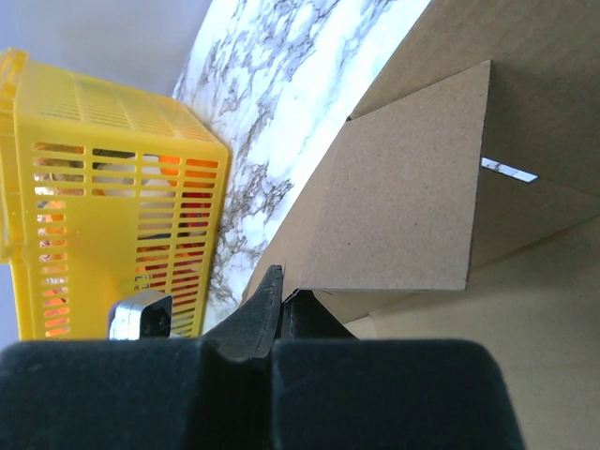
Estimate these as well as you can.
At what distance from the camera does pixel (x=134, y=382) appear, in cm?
3.2 cm

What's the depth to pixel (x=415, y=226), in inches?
3.2 in

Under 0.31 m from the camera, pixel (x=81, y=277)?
no

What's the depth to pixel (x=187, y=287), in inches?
21.1 in

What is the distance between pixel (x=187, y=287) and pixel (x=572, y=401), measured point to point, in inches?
18.6 in

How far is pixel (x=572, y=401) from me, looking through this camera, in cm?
15.9 cm

